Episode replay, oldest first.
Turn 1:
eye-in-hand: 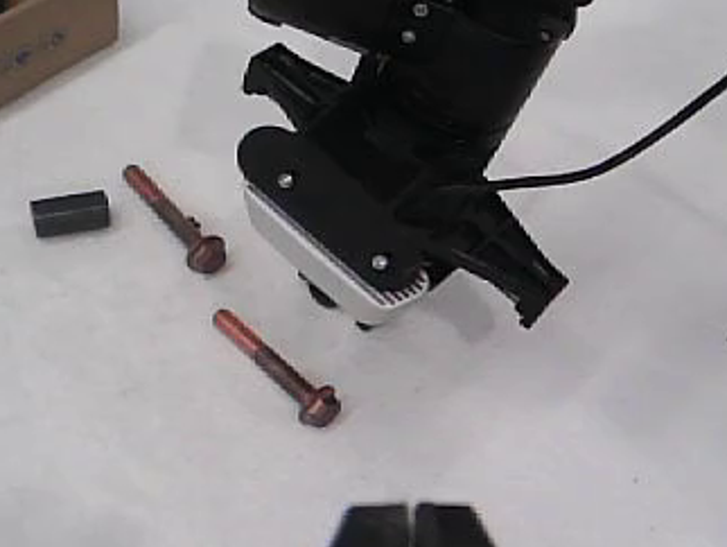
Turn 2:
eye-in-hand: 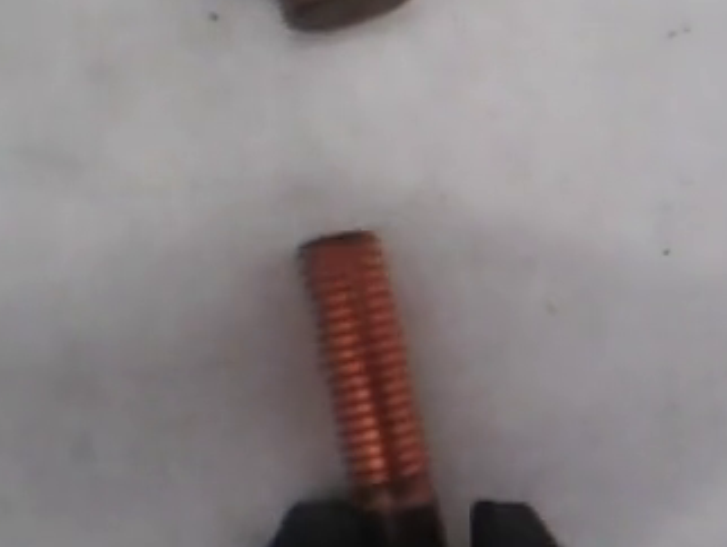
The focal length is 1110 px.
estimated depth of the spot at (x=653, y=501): 12.5cm
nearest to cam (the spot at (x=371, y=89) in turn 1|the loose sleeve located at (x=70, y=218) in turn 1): The spot at (x=371, y=89) in turn 1
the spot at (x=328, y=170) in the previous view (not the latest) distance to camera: 39.4cm
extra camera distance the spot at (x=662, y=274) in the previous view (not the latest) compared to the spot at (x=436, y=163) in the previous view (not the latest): 14.1cm
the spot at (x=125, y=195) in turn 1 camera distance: 53.2cm
